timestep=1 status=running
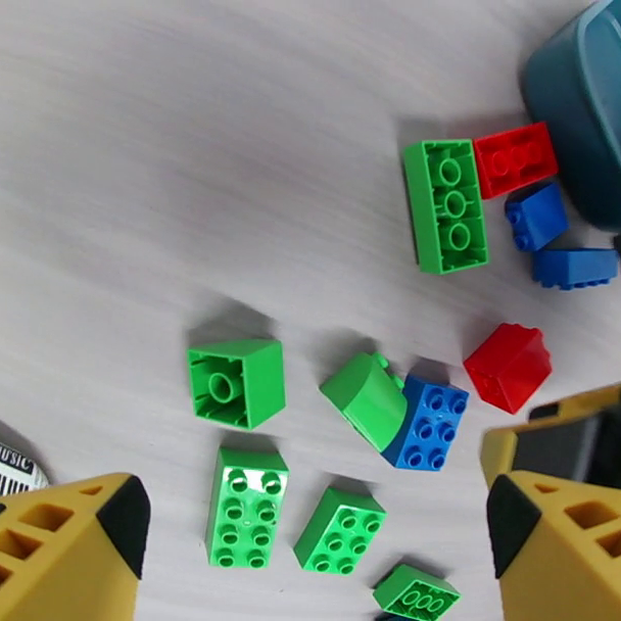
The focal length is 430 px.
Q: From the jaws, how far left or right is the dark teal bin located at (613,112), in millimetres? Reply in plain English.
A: Should be 278 millimetres right.
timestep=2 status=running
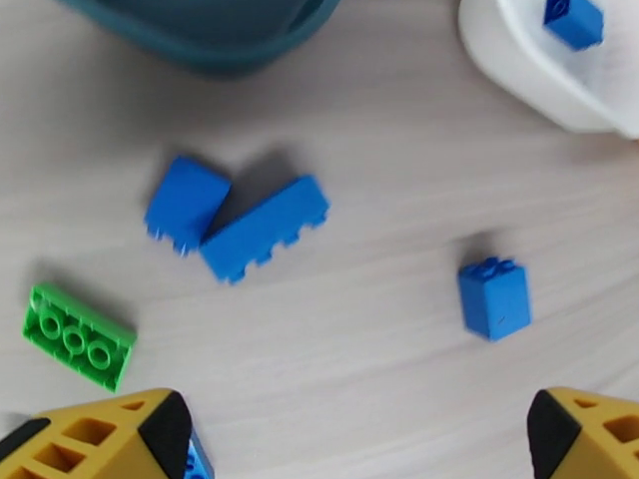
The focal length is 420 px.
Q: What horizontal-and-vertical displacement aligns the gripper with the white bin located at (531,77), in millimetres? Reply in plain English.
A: The move is 105 millimetres right and 61 millimetres up.
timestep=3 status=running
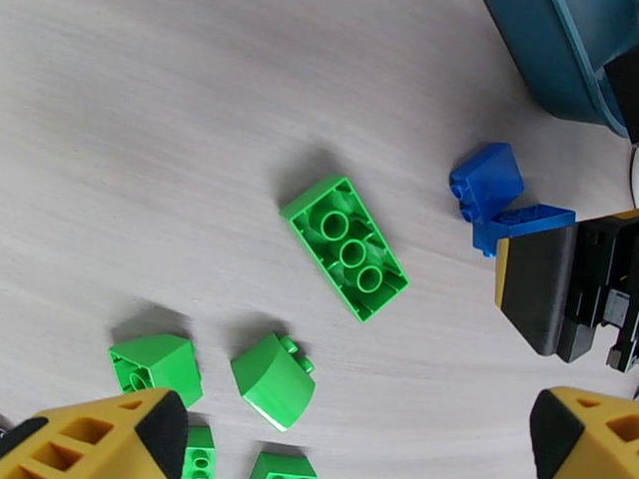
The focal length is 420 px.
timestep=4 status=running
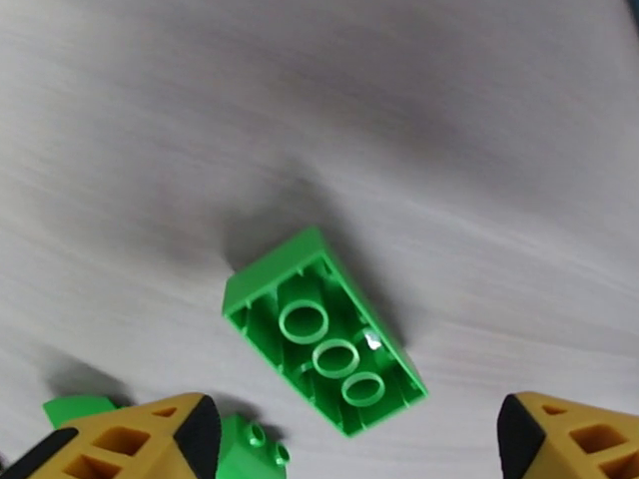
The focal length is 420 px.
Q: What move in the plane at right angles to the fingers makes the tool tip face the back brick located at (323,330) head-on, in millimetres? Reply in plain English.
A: Shift it 8 millimetres left and 9 millimetres up.
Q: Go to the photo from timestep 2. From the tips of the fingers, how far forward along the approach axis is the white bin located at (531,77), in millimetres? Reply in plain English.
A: 167 millimetres more.
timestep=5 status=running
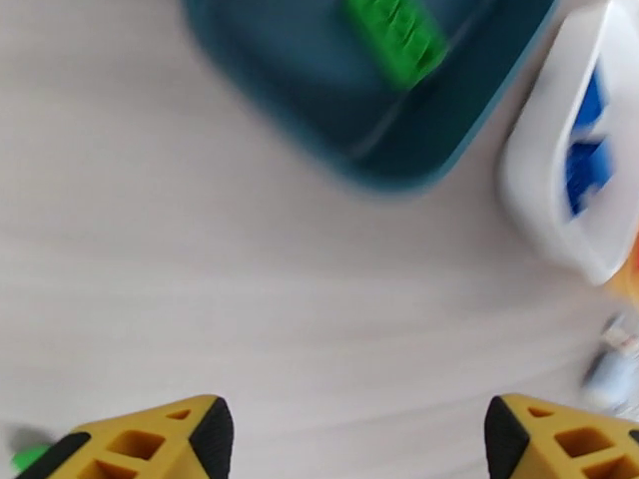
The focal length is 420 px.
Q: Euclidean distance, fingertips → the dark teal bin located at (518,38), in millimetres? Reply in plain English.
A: The fingertips are 241 millimetres from the dark teal bin located at (518,38).
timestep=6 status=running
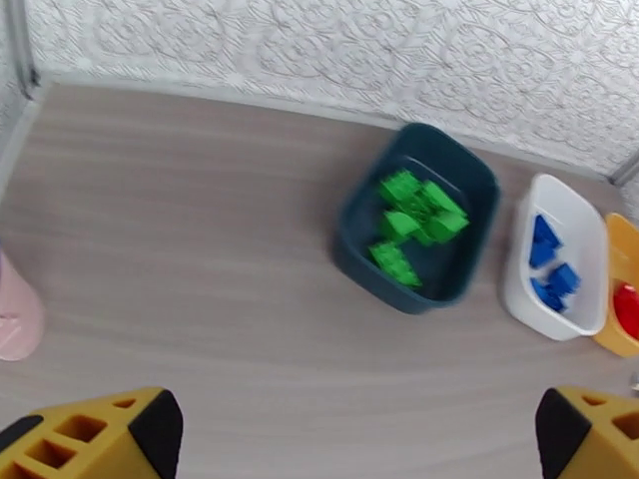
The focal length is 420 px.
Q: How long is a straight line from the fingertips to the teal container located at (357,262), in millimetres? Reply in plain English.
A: 339 millimetres from the fingertips.
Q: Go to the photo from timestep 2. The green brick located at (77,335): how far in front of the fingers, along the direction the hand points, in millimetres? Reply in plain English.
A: Roughly 72 millimetres.
